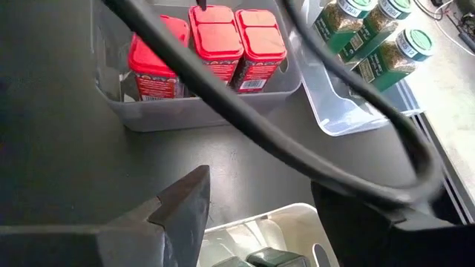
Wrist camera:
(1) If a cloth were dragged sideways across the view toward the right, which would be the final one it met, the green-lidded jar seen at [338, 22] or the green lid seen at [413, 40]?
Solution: the green lid
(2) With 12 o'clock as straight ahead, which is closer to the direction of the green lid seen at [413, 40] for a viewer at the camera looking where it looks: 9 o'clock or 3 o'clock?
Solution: 3 o'clock
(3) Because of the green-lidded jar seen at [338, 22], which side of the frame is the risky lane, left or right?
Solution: right
